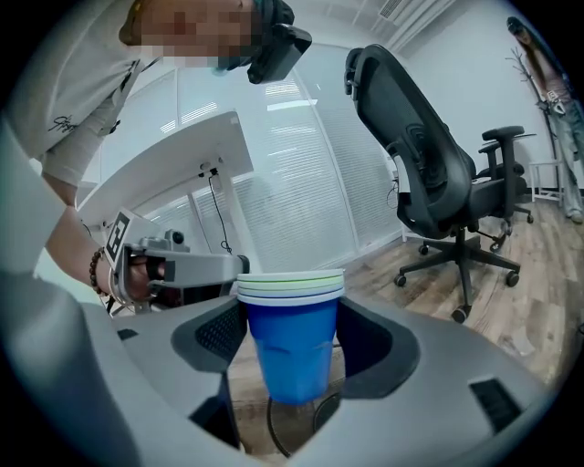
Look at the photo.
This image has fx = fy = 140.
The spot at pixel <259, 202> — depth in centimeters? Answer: 92.0
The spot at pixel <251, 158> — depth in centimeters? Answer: 88.5
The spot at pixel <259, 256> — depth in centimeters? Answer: 95.1
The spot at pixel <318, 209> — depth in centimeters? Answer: 98.6
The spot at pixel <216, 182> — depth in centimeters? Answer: 55.6
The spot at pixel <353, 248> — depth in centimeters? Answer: 106.2
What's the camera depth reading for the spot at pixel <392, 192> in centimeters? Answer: 94.5
